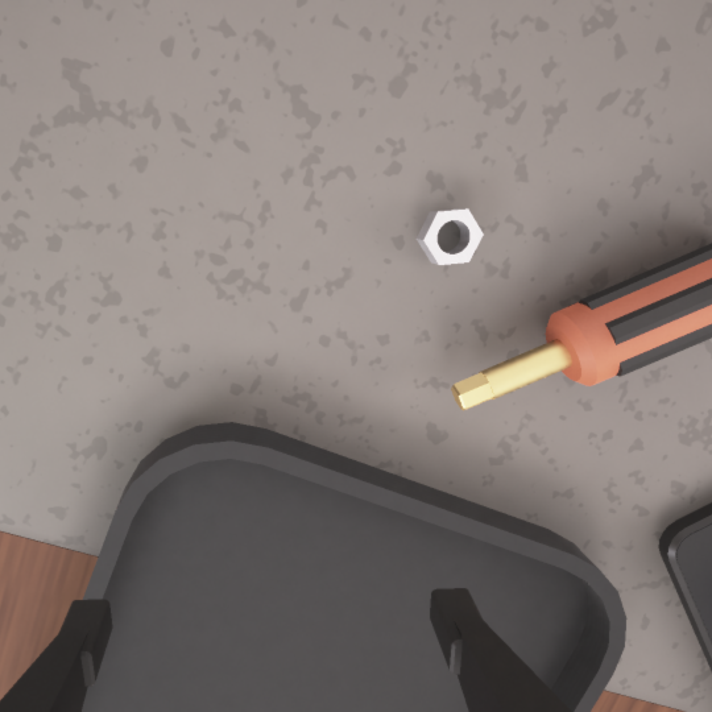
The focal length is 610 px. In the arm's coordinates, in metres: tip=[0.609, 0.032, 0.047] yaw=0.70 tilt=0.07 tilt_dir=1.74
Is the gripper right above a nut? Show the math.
Nut: at (464, 243)
Where the gripper would land: (258, 457)
Gap right in the image: about 0.066 m
Gap up in the image: about 0.065 m
Image right, in the arm's axes = (cos(yaw), sin(yaw)) = (cos(0.70), sin(0.70)) = (0.765, 0.644)
Image up, in the arm's axes = (-sin(yaw), cos(yaw)) = (-0.644, 0.765)
Move = gap right * image right + gap up * image up = 0.066 * (0.765, 0.644) + 0.065 * (-0.644, 0.765) = (0.009, 0.092) m
Target = tip + move = (0.609, 0.032) + (0.009, 0.092) = (0.618, 0.124) m
Length of the move = sqrt(0.009^2 + 0.092^2) = 0.092 m
Lined up (within 0.02 m)? 0.092 >= 0.02, so no
